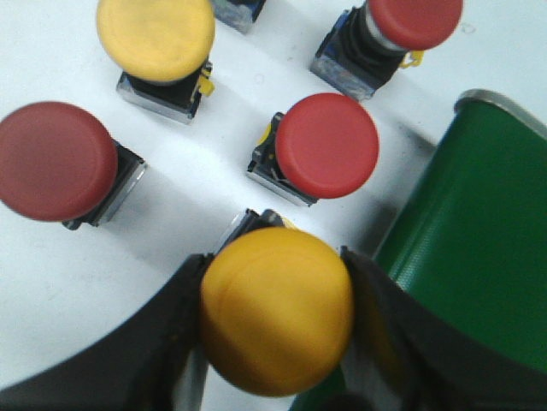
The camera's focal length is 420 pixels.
is the camera less than 100 millimetres away from pixel (429, 26)
Answer:
no
Depth estimate for pixel (500, 174), please. Reply in plain English.
Answer:
Pixel (500, 174) has a depth from the camera of 167 millimetres.
Distance from camera to pixel (55, 127): does it exceed 200 millimetres?
Answer:
no
Range to pixel (470, 118)? Reply in plain English.
Answer:
Along the camera's viewing axis, pixel (470, 118) is 171 millimetres out.
Quick one: depth of pixel (442, 314)? Reply in plain English.
Answer:
The range from the camera to pixel (442, 314) is 160 millimetres.
distance from camera to pixel (520, 270)? Reply in plain English.
Answer:
Pixel (520, 270) appears at a camera distance of 167 millimetres.
